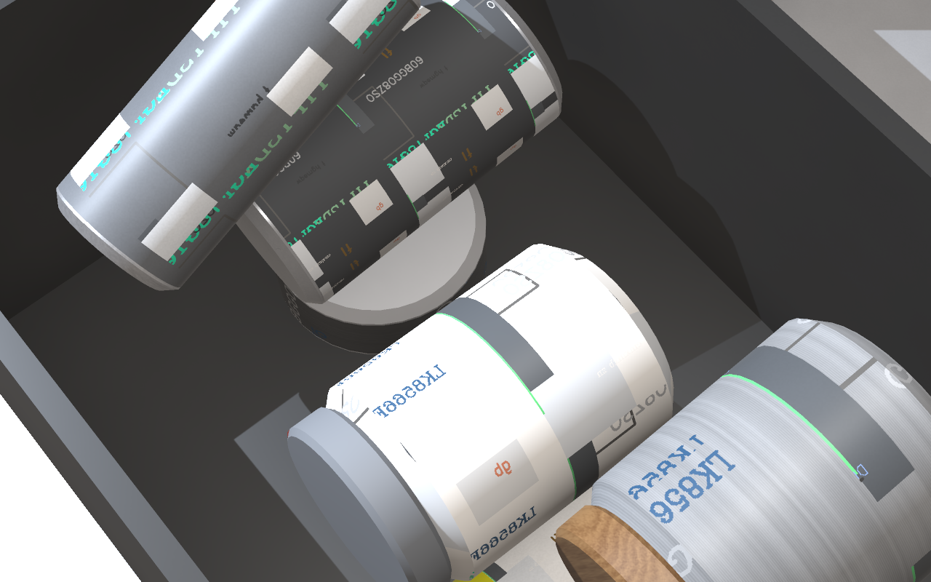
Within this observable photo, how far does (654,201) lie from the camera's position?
714 mm

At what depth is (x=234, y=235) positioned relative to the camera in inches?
28.38

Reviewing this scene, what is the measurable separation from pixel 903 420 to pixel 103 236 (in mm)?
257

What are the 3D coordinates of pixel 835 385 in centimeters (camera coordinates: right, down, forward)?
(10.9, 2.8, 51.8)

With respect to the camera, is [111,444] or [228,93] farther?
[111,444]

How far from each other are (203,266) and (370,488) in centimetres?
21.8

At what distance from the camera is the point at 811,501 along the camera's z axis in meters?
0.505

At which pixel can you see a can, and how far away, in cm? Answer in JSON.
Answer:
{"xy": [404, 143], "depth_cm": 62.1}

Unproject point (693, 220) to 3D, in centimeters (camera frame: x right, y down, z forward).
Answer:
(9.0, -2.8, 69.4)

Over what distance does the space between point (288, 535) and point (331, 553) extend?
0.018m

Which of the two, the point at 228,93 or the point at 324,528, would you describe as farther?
the point at 324,528

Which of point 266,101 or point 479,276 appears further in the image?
point 479,276

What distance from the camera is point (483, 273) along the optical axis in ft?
2.288

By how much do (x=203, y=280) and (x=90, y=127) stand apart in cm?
9.0

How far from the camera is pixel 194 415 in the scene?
2.247 feet

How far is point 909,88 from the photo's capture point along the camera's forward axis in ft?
2.459

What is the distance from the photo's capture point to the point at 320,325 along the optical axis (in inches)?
26.82

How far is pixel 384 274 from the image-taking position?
671 mm
